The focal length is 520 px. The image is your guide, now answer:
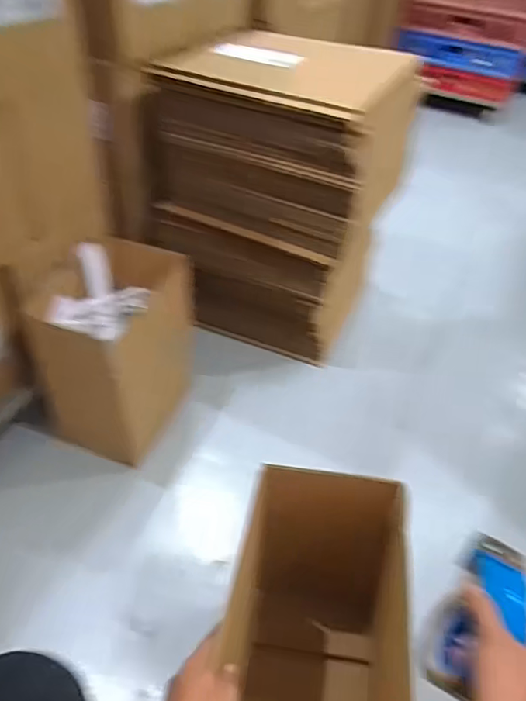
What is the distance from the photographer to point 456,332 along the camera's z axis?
1.487 metres

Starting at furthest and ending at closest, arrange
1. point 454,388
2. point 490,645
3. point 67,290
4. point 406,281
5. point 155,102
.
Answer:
1. point 406,281
2. point 454,388
3. point 155,102
4. point 67,290
5. point 490,645

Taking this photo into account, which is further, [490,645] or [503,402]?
[503,402]

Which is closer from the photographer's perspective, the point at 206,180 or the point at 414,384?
the point at 206,180

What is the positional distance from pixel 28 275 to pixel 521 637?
98.0cm

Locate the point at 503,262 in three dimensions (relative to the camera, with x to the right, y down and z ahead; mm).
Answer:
(832, -304, 1803)

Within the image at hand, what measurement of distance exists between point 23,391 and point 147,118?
2.270 ft

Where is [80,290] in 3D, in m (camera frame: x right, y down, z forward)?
(-0.395, -0.130, 1.129)

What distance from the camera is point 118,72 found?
3.727 feet

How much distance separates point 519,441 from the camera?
123.4 centimetres

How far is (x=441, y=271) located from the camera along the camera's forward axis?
177.5cm

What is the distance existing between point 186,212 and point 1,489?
2.513 ft

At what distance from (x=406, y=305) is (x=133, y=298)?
87.7 centimetres

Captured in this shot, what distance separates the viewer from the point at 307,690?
0.850m

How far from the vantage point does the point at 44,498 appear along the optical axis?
44.78 inches

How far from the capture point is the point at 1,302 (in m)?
1.002

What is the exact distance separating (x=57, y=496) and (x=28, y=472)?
85mm

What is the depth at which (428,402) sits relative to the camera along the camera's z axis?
134.0 cm

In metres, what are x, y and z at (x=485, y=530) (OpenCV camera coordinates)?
(0.469, 0.379, 1.102)

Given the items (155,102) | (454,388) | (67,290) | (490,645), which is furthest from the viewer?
(454,388)

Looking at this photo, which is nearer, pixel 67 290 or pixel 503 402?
pixel 67 290

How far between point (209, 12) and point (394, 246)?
952mm

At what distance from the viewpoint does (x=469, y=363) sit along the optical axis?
1398mm
